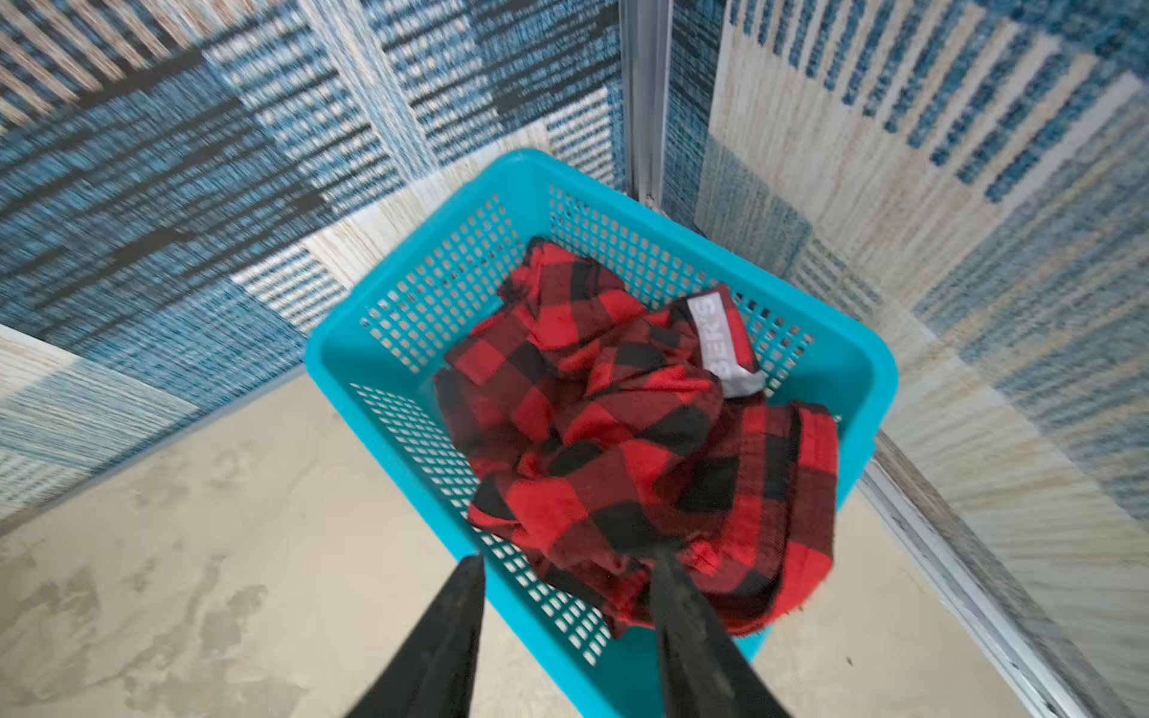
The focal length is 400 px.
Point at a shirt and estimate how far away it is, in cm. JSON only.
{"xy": [621, 447], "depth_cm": 23.5}
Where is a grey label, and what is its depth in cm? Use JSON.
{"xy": [719, 335], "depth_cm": 30.9}
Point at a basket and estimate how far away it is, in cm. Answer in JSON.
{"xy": [528, 165], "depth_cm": 37.0}
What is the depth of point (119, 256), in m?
0.317
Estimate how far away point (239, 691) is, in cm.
31.8
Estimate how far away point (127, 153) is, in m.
0.276
